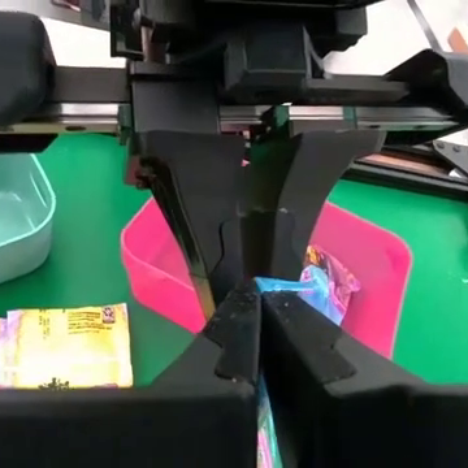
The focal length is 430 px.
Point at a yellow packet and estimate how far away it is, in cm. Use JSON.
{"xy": [68, 352], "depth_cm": 28.1}
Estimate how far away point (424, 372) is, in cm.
33.4
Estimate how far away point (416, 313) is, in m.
0.37
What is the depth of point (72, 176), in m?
0.39
